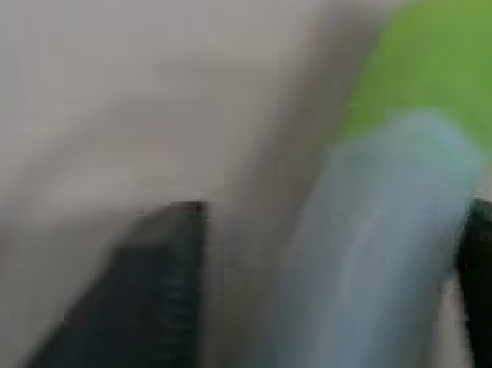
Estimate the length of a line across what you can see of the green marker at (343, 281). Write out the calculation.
True size ≈ 2.1 cm
Opposite edges: (285, 260), (436, 314)
Size in the image = √((436 − 285)² + (314 − 260)²) = 160 px
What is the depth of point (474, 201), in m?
0.096
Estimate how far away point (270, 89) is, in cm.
11.7
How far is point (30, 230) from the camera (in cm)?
10.2
